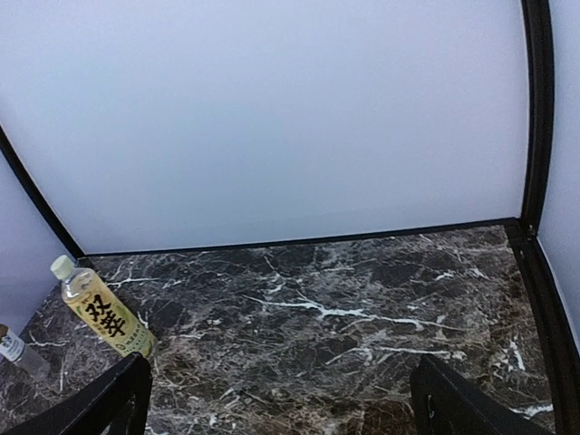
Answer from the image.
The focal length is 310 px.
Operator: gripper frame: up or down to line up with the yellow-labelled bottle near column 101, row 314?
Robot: down
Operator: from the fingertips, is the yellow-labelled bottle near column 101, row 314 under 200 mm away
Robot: no
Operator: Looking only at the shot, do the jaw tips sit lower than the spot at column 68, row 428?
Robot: no
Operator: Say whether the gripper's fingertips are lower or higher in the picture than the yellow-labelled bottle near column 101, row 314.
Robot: lower
